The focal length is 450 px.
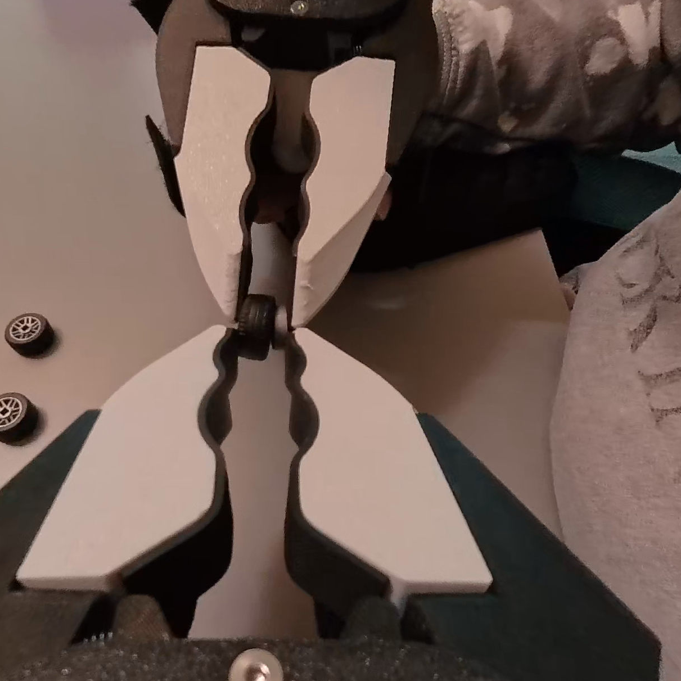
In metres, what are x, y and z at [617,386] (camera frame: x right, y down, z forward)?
(0.100, 0.019, 0.190)

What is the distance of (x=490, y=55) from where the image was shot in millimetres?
276

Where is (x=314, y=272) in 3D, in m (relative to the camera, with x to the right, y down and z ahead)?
(-0.009, -0.020, 0.139)

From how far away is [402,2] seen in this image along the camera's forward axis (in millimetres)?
163

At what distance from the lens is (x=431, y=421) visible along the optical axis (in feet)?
0.317

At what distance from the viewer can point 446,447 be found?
0.090 metres

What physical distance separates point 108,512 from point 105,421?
0.023m

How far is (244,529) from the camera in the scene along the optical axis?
169mm

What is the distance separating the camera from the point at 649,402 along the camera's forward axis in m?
0.179

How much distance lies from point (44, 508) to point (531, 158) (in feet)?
1.055

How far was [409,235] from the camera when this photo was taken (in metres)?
0.258

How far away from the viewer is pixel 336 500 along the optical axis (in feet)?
0.244

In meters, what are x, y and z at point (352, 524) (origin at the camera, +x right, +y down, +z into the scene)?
(0.001, 0.029, 0.071)

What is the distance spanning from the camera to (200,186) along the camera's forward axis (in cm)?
14.0
